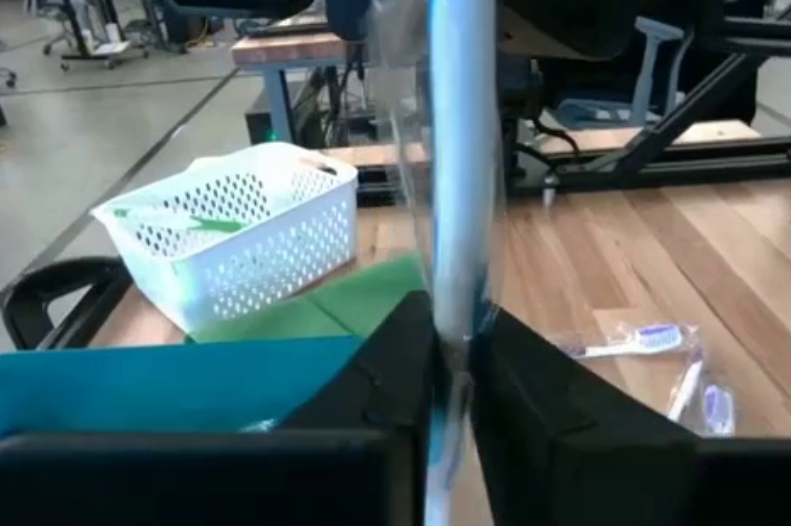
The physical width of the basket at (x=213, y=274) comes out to 8.0 inches.
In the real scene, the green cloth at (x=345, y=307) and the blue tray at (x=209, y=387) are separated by 5.2 inches, point to point.
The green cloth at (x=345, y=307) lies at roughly 17.5 inches from the camera.
